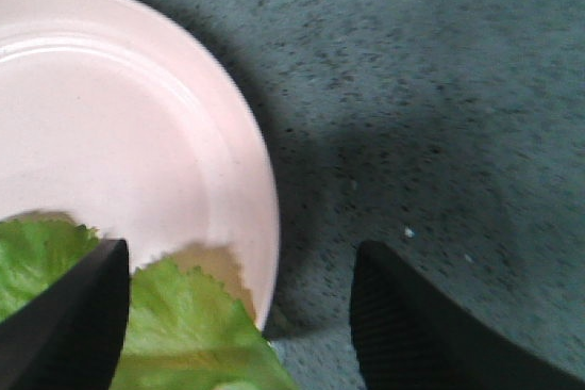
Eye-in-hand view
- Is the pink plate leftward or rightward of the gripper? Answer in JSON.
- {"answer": "left"}
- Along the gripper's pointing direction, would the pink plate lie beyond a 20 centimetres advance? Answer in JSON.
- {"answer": false}
